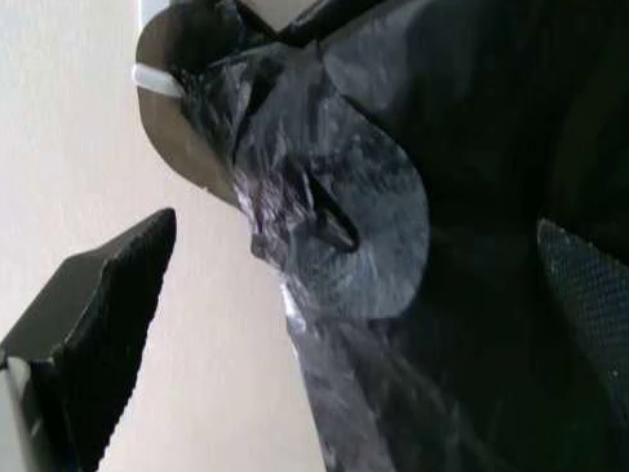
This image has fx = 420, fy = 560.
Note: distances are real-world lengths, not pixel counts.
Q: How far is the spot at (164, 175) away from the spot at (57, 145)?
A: roughly 3.4 inches
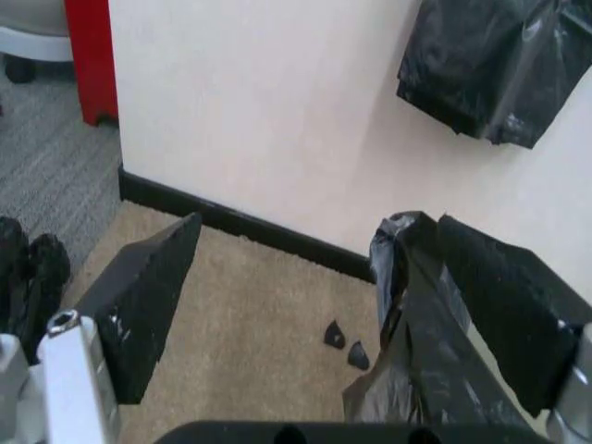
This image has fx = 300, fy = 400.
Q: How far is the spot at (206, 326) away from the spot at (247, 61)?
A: roughly 13.9 inches
